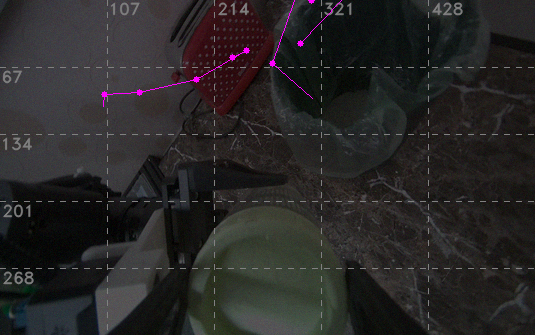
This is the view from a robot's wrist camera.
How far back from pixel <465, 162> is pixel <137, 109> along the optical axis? Roughly 269 millimetres
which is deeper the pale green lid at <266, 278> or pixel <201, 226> Pixel <201, 226>
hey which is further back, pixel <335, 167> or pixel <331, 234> Pixel <331, 234>
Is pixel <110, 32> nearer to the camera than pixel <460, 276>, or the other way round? Pixel <460, 276>
